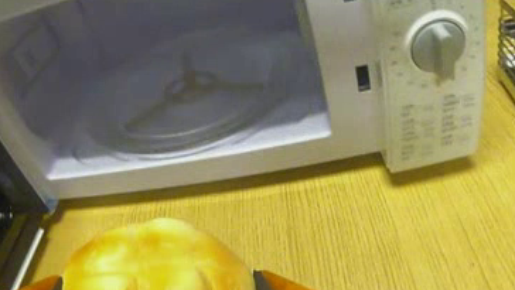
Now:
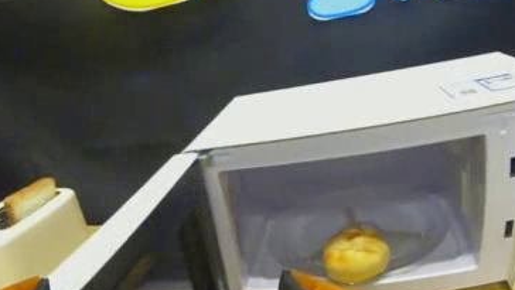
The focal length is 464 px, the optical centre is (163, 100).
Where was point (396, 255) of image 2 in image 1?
[230, 115]
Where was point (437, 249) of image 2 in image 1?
[281, 108]
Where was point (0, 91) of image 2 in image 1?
out of view
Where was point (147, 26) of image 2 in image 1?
out of view
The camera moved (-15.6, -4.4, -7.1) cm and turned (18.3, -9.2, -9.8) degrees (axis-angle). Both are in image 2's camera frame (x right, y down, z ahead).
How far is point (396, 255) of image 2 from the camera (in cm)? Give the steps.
Match in image 1: (230, 115)
Lens distortion: too large to triangulate
Estimated depth ≈ 44.6 cm
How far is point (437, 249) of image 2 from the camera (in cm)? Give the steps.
Match in image 1: (281, 108)
Lens distortion: too large to triangulate
Estimated depth ≈ 43.2 cm
